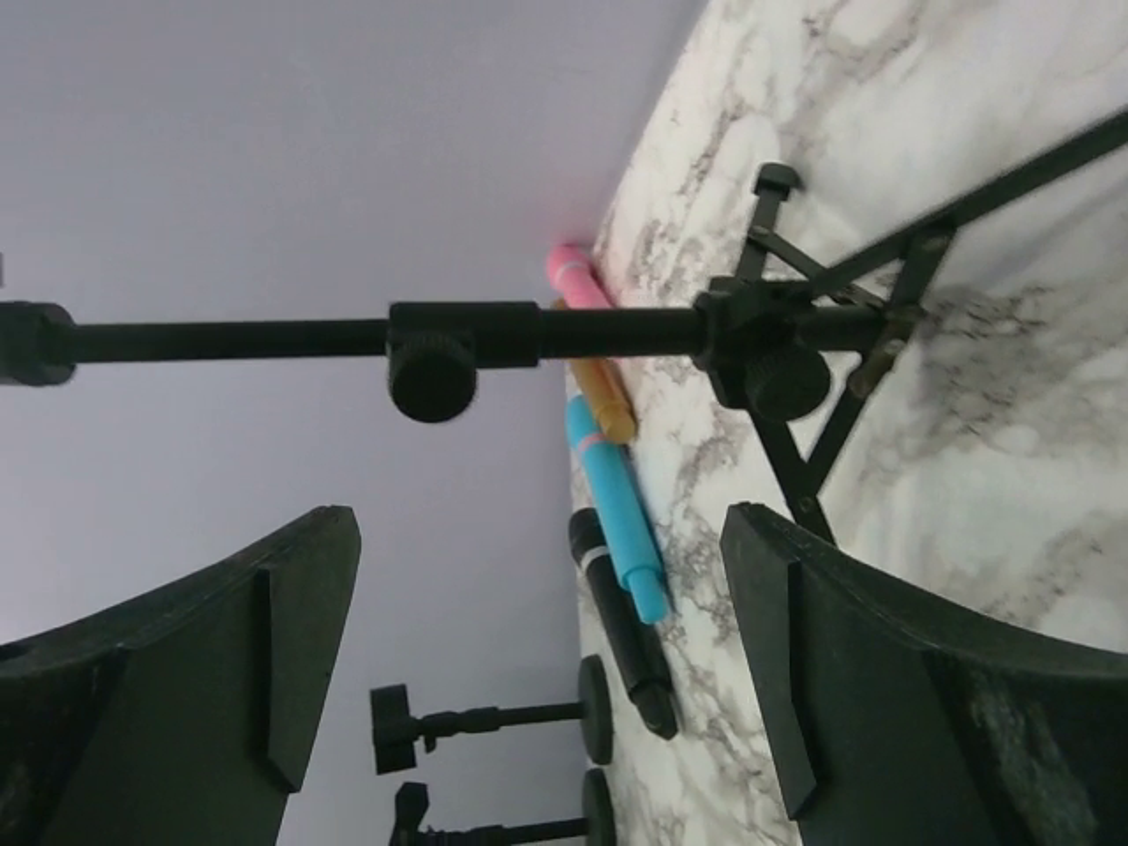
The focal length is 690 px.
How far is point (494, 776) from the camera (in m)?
0.861
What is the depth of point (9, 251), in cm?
65.0
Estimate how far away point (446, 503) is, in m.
0.903
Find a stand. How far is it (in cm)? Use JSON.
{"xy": [397, 730], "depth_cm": 67.0}
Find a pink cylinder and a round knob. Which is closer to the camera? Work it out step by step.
Pink cylinder: at (570, 265), depth ~ 68.0 cm
Round knob: at (432, 374), depth ~ 16.4 cm
Depths: 16.4 < 68.0
Closer to the camera: round knob
